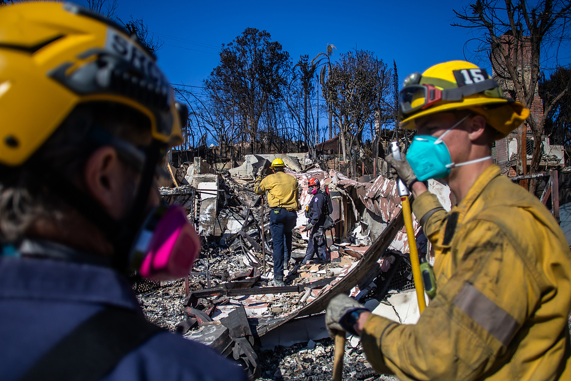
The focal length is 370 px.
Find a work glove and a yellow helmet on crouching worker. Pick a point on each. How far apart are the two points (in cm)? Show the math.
Work glove: pixel (340, 313), depth: about 105.9 cm
Yellow helmet on crouching worker: pixel (459, 96), depth: about 107.7 cm
Offset in the image plane: about 71.3 cm
Depth offset = 107.7 - 105.9 = 1.8 cm
Straight-line distance = sqrt(offset in the image plane^2 + depth offset^2) = sqrt(71.3^2 + 1.8^2) = 71.3 cm
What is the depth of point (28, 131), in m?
0.594
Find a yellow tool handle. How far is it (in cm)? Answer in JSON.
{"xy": [412, 253], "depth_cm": 124.6}
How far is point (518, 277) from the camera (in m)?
0.823
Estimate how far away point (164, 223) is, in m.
0.683
